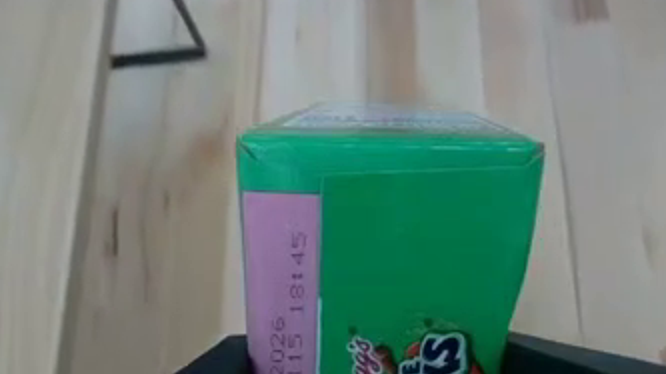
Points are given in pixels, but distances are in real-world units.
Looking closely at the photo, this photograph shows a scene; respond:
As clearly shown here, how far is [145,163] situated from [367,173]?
403 millimetres

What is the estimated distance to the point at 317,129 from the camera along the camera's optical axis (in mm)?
97

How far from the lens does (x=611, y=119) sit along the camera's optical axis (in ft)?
1.430

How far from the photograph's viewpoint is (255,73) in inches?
19.22

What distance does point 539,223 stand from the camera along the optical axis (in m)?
0.412

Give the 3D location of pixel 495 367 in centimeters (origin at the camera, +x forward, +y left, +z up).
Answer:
(9.4, -2.4, -2.6)

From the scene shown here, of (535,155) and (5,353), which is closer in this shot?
(535,155)

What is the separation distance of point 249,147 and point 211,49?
16.90 inches

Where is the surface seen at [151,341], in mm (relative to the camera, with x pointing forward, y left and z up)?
(411, 119, -101)

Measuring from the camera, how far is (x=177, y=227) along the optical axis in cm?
44.3

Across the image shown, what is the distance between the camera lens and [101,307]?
0.426 m

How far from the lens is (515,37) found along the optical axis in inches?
18.57

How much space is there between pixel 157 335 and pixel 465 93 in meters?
0.265

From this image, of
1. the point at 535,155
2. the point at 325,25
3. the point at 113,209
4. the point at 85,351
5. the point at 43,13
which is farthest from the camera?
the point at 325,25

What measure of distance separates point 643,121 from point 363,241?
396mm

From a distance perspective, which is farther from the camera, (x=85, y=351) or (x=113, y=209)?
(x=113, y=209)

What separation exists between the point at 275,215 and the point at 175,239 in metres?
0.363

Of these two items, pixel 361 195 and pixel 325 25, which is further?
pixel 325 25

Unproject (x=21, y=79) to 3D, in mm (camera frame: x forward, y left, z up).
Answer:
(323, 156, 54)

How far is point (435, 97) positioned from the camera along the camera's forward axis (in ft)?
1.507

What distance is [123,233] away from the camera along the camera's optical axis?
447 millimetres

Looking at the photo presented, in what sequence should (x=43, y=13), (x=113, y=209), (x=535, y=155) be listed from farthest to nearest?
(x=113, y=209)
(x=43, y=13)
(x=535, y=155)
